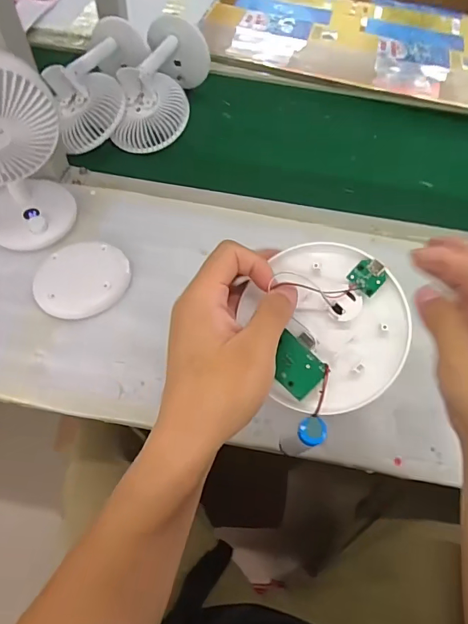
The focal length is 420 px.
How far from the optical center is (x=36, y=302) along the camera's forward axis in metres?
0.473

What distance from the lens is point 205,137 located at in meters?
0.675

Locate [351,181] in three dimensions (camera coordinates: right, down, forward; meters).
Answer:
(0.186, -0.207, 0.668)

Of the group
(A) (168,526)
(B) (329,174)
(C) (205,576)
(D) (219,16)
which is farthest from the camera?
(D) (219,16)

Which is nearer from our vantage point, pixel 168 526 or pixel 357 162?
pixel 168 526

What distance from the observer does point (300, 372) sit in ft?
0.886

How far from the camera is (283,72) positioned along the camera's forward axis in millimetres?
758

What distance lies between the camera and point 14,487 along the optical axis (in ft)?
4.743

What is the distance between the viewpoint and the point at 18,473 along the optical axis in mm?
1457

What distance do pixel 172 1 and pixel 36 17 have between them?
26.6 cm

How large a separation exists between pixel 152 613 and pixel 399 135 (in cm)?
73.8

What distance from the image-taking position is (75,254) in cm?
50.0

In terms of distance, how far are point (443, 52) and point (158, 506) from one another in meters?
0.960

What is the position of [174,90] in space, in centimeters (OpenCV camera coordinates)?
(-8.9, -33.4, 63.8)

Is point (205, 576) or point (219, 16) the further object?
point (219, 16)

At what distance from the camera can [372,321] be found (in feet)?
0.900

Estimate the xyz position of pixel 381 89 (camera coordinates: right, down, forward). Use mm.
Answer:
(262, -397, 753)

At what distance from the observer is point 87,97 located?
600 mm

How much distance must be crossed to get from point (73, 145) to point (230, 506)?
652 millimetres

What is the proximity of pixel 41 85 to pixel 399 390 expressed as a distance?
46.3 centimetres

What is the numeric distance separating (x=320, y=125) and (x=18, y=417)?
1.303 m

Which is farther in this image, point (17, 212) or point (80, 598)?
point (17, 212)

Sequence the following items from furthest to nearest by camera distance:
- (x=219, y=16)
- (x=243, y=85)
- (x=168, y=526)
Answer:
(x=219, y=16) > (x=243, y=85) > (x=168, y=526)
